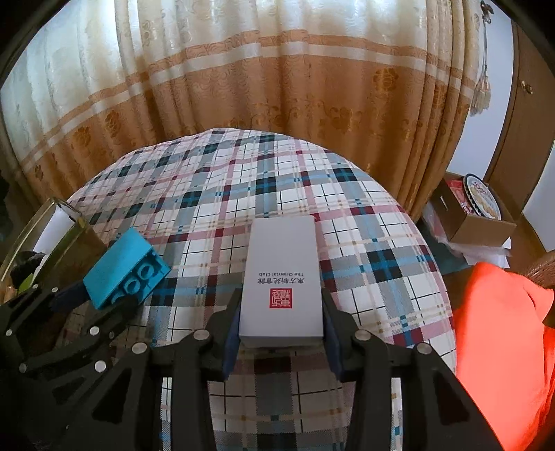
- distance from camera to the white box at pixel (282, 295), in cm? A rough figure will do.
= 10
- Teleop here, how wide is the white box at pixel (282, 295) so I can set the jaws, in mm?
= 39
